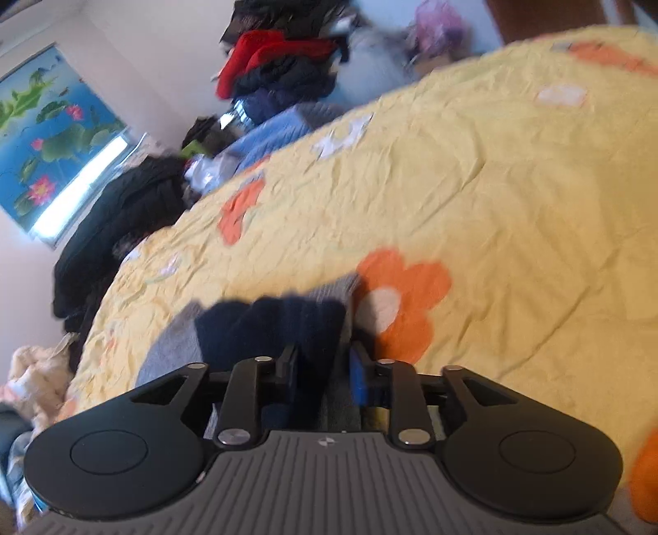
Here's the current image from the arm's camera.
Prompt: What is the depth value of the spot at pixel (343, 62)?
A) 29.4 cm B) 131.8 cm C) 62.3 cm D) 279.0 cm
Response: B

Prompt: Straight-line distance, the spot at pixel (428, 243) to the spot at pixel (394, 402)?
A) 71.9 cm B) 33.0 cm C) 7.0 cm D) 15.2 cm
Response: D

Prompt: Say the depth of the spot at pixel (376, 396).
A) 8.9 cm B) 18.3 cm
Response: A

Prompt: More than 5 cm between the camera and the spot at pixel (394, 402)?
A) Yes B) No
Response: A

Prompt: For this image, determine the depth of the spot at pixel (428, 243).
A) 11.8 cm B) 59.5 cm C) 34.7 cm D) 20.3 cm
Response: D

